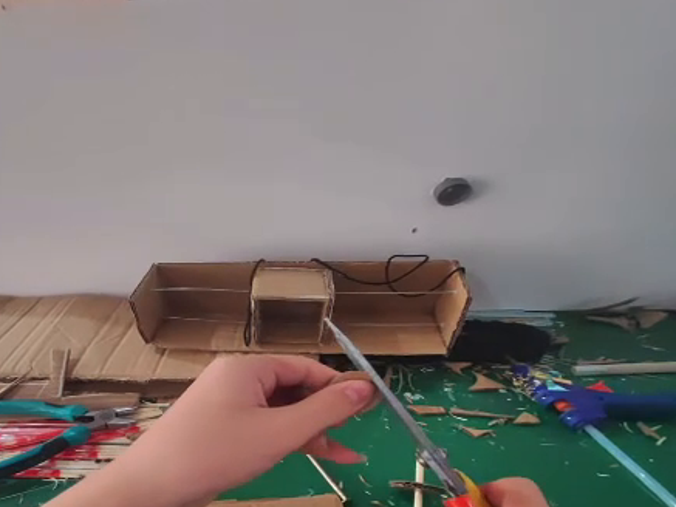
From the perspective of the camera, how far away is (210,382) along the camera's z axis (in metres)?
0.193

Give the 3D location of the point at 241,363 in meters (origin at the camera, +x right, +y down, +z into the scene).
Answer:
(-0.041, 0.062, 0.206)

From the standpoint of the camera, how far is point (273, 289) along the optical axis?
1.499ft

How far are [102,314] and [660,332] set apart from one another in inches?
25.13

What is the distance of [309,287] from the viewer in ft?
1.525

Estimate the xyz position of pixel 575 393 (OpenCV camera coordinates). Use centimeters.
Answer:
(20.4, 15.9, 43.6)

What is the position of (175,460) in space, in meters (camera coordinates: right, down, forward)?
(-0.060, 0.102, 0.160)

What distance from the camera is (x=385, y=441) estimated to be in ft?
1.250

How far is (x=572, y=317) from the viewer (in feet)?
2.104

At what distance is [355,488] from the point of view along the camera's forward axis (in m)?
0.321

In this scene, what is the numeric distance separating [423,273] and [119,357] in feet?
1.051

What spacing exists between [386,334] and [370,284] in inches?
2.84

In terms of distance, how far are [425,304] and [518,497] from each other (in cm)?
35.1

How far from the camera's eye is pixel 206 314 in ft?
1.671

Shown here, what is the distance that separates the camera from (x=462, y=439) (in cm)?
39.3

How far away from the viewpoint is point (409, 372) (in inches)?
19.73

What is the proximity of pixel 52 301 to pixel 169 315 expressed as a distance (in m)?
0.180
